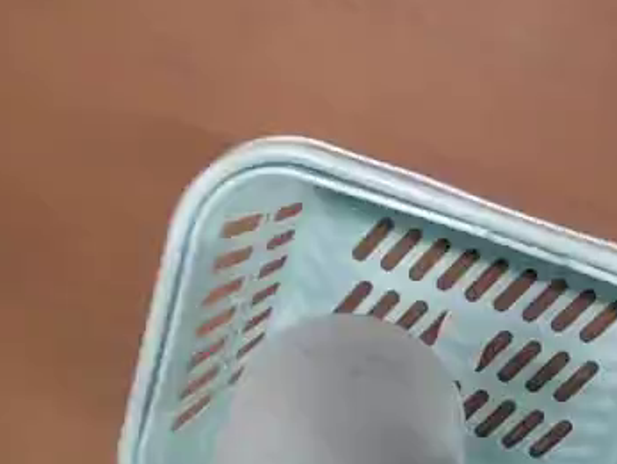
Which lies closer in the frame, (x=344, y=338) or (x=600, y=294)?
(x=344, y=338)

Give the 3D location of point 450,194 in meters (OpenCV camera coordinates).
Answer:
(0.054, -0.014, 0.260)

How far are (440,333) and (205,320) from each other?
0.163m

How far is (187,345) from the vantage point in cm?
31.1

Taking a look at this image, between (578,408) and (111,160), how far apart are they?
0.335 m

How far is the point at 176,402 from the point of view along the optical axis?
32.3cm

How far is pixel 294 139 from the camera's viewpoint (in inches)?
10.98

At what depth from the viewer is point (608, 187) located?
0.383 meters

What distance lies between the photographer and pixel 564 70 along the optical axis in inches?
15.00

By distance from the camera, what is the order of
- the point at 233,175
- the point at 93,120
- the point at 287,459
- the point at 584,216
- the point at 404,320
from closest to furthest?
1. the point at 287,459
2. the point at 233,175
3. the point at 584,216
4. the point at 404,320
5. the point at 93,120

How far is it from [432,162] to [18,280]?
29.4cm

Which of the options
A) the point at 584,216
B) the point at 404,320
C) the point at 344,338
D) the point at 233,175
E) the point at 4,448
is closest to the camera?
the point at 344,338

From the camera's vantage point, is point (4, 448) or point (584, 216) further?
point (4, 448)

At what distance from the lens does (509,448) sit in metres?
0.420

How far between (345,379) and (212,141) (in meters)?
0.317

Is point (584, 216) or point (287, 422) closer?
point (287, 422)

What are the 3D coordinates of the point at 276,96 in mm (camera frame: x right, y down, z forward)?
(-18, -80, 425)

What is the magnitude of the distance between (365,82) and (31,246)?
0.252 meters

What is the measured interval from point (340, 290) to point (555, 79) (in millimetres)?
178

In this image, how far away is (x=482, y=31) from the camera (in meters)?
0.389

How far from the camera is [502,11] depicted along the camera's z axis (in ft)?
1.264

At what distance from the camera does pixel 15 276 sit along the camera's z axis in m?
0.491

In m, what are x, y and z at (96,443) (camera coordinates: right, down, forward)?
(-0.151, 0.152, 0.496)
